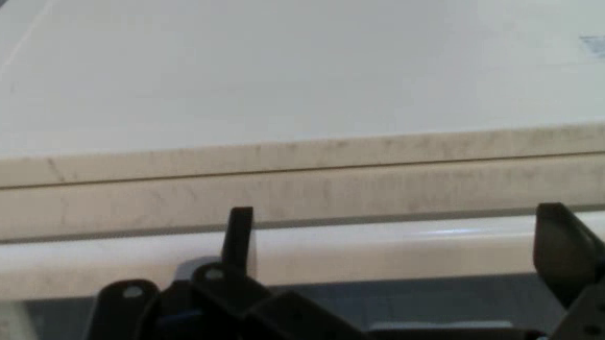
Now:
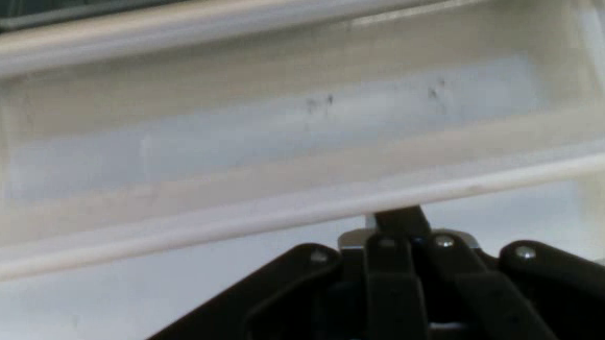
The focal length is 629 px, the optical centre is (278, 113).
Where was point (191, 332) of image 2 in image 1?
on the gripper
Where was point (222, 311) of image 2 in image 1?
on the gripper
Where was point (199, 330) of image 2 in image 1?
on the gripper
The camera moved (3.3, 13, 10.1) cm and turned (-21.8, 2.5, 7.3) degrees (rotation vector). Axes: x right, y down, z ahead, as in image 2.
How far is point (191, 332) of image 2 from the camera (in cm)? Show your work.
Match in image 1: it moves with the camera, so can't triangulate
Depth by eye: about 11.1 cm
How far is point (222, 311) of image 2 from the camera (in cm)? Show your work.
Match in image 1: it moves with the camera, so can't triangulate
Depth by eye: about 11.6 cm
